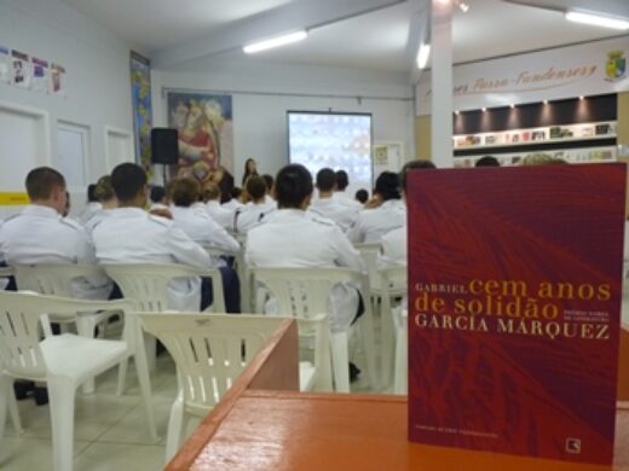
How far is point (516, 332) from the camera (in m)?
0.348
